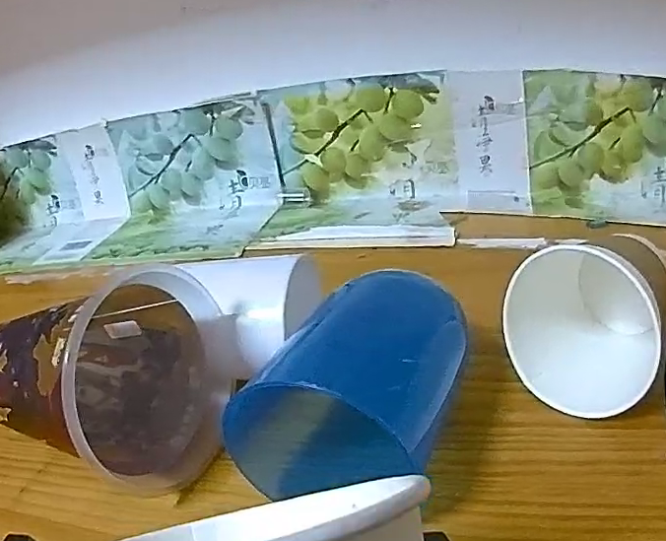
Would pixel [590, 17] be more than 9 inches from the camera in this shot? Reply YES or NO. YES
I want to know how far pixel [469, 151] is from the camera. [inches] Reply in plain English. The camera is 18.7 inches from pixel [469, 151].
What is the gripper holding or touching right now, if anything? Nothing that can be clearly seen.
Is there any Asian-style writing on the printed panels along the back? Yes, there is.
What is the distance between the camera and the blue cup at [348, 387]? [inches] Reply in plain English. About 7.2 inches.
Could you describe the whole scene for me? Several cups, including a blue one, white ones and a dark patterned one with a translucent rim, are on a wooden surface, most of them lying on their sides. Behind them stands a row of panels printed with pictures of green fruit and some writing, with a plain pale surface beyond. Part of a white rim shows at the bottom edge of the view.
